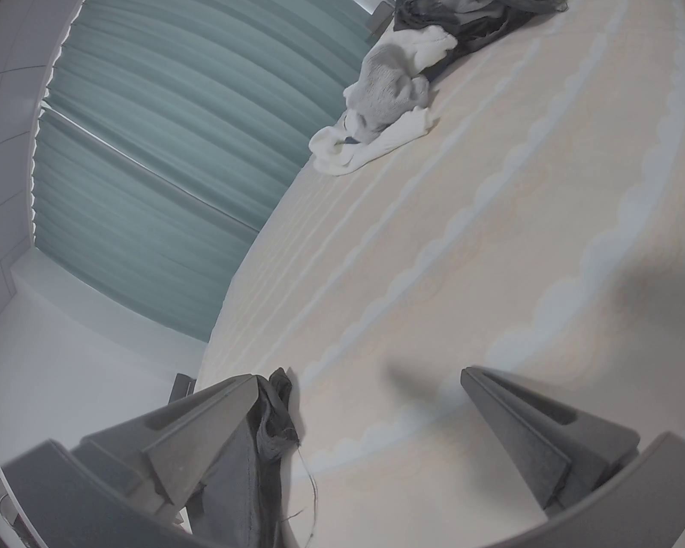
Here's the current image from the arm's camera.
depth at pixel (396, 341):
12.8 cm
estimated 3D distance, pixel (396, 341) to pixel (323, 116):
155.3 cm
direct distance pixel (240, 304)–pixel (306, 216):
39.3 cm
more remote of pixel (323, 116) and pixel (233, 200):
pixel (233, 200)
pixel (306, 216) camera range:
45.8 cm
range to pixel (416, 82):
21.9 cm
